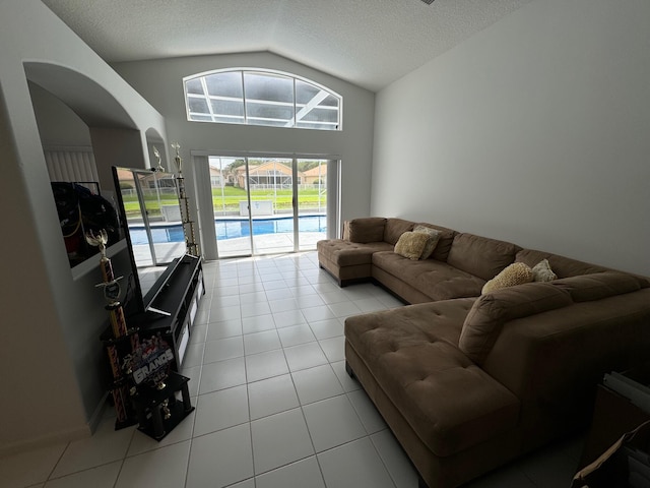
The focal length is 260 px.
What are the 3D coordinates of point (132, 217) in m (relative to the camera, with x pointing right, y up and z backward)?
(-1.37, 0.19, -1.86)

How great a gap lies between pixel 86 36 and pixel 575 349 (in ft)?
16.0

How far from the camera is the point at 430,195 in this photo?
3.89 meters

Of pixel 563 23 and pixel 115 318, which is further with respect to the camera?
pixel 563 23

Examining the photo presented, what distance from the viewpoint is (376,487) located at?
1253 mm

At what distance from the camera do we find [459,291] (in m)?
2.45

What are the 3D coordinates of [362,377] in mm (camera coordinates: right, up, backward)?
(244, -879, -1718)

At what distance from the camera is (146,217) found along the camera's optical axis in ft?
6.93

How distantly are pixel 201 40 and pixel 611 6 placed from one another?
13.9ft

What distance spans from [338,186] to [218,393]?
4.26 metres

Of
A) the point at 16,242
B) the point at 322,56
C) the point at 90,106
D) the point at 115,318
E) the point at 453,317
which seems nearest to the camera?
the point at 16,242

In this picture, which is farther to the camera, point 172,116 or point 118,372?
point 172,116

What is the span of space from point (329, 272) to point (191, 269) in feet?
6.47

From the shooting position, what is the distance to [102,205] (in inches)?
85.3

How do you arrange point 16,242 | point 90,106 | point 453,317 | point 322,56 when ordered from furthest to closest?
point 322,56 > point 90,106 > point 453,317 > point 16,242

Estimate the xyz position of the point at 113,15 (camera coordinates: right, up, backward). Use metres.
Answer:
(-2.08, 2.24, -2.56)

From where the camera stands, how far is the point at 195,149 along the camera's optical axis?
4301 mm

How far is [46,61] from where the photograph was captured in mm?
1450

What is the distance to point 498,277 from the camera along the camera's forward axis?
7.25 feet

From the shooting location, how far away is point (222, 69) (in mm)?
4273

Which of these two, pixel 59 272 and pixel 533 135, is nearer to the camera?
pixel 59 272

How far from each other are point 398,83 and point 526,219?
3.10 metres

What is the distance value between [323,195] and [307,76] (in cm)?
215
